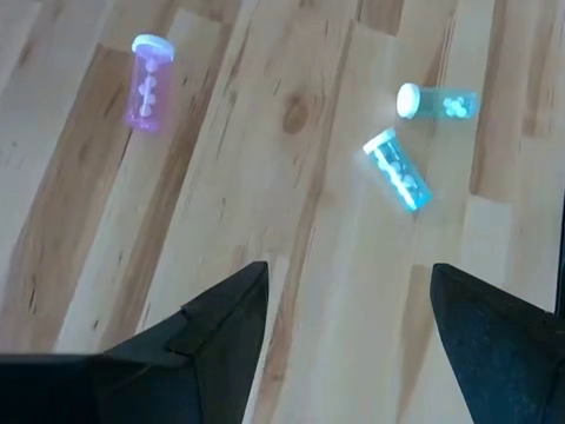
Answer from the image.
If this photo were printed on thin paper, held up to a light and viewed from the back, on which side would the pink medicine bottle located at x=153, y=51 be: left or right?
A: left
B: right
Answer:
B: right
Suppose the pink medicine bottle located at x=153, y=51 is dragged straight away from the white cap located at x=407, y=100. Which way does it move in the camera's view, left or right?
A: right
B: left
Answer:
B: left
